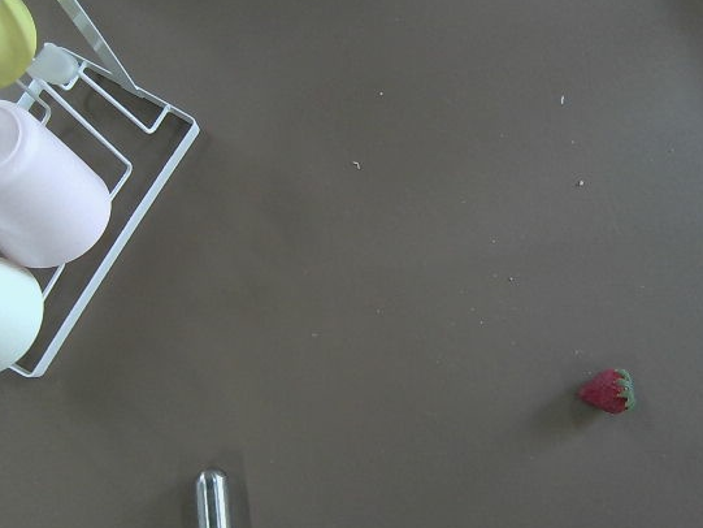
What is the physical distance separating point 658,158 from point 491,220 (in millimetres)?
145

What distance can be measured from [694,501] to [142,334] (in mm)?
422

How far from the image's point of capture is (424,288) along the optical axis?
462 millimetres

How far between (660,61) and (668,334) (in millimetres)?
226

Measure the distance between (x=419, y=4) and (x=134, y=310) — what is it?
0.339 metres

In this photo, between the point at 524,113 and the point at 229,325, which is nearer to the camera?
the point at 229,325

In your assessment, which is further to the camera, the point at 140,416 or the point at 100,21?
the point at 100,21

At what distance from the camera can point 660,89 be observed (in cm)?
49.9

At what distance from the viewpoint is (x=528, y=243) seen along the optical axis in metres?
0.470

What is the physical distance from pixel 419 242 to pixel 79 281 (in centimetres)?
26.1

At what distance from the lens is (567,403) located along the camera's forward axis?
446 millimetres

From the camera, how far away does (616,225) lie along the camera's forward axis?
1.558ft

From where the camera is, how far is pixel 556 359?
17.82 inches

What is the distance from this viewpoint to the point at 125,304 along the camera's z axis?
0.455 meters

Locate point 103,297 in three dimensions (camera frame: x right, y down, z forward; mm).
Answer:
(-188, 25, 456)

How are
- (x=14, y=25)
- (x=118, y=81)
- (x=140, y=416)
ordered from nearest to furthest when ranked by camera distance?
(x=14, y=25) < (x=140, y=416) < (x=118, y=81)

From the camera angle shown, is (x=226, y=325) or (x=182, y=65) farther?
(x=182, y=65)

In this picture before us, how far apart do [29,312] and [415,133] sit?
0.306 m

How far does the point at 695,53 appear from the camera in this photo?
507mm

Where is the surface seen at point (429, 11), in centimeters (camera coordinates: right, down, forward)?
(6.5, -21.1, 51.0)

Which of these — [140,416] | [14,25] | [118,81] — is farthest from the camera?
[118,81]

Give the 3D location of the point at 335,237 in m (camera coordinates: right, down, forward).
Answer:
(-0.012, -0.021, 0.469)

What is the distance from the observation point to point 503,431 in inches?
17.37
